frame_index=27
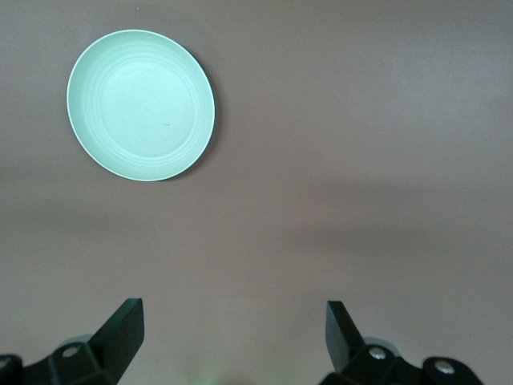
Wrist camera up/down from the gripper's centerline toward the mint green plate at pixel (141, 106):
Up.
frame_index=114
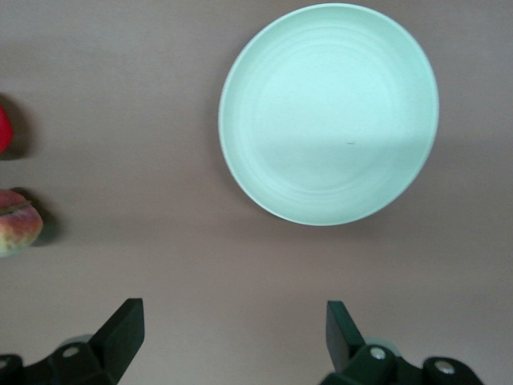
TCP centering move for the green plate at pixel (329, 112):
9cm right / 13cm up.
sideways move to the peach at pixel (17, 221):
26cm left.
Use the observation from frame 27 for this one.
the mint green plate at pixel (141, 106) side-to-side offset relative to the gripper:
17cm left.
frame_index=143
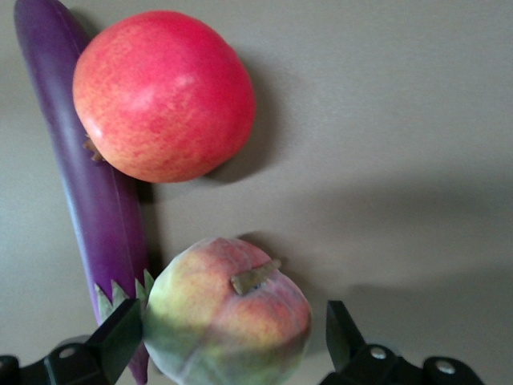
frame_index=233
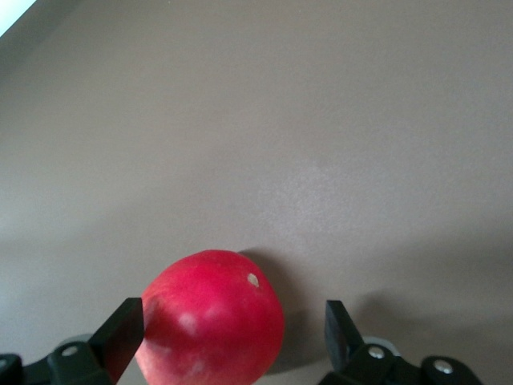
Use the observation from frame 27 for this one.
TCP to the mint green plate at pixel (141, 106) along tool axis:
35cm.
